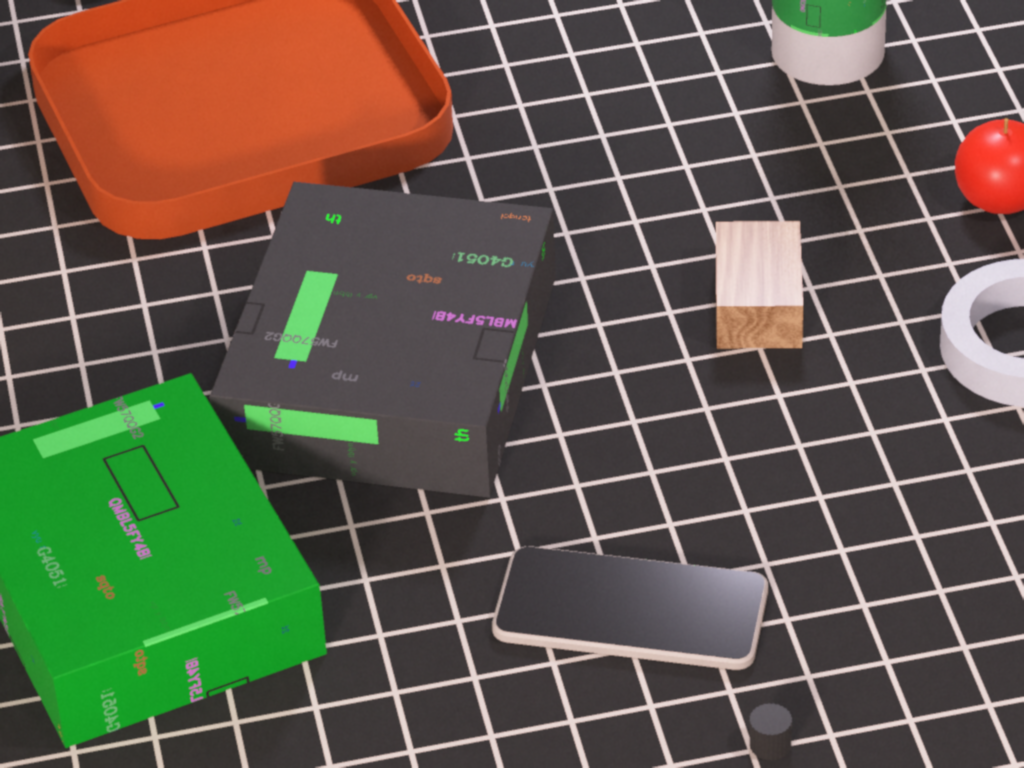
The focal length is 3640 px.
farther one between the tray and the cap - the tray
width of the box at column 388, row 338 in scene - 0.2 metres
